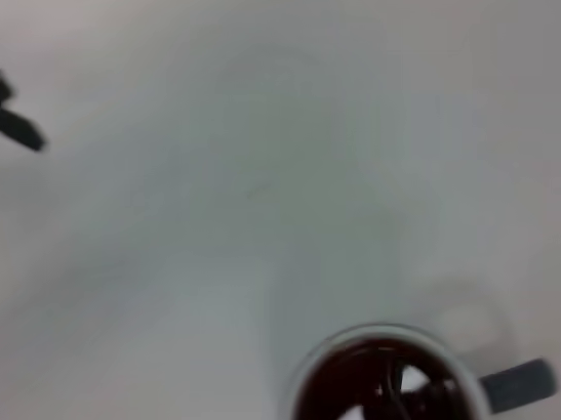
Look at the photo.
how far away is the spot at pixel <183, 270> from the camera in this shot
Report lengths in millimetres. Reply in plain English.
The range from the camera to the spot at pixel <183, 270> is 359 millimetres.
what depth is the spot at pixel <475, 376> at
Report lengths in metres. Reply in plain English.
Seen from the camera, the spot at pixel <475, 376> lies at a depth of 0.320 metres.
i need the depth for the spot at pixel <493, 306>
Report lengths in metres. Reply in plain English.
Measured from the camera, the spot at pixel <493, 306> is 0.329 metres away.
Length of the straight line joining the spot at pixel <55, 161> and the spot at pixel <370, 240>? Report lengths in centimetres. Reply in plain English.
As the crow flies, the spot at pixel <55, 161> to the spot at pixel <370, 240> is 20.3 centimetres.
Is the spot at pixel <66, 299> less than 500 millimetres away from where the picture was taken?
yes
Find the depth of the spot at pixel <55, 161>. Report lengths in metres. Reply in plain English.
The depth of the spot at pixel <55, 161> is 0.395 metres.
